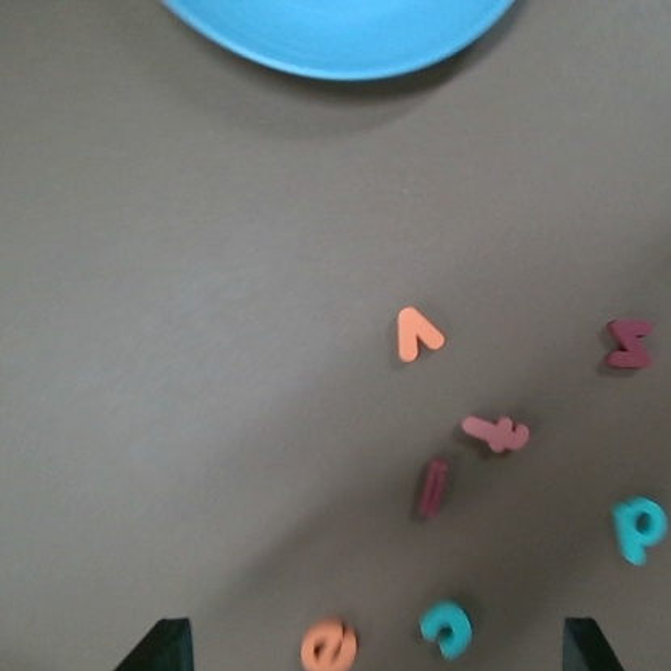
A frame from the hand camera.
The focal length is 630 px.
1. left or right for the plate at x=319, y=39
To bring the tool in line with the plate, nudge it left.
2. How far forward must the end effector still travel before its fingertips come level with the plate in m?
The approach-axis offset between the TCP and the plate is 0.140m.
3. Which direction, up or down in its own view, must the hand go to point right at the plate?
For the fingers to point right at the plate, the wrist-cam view says move up.
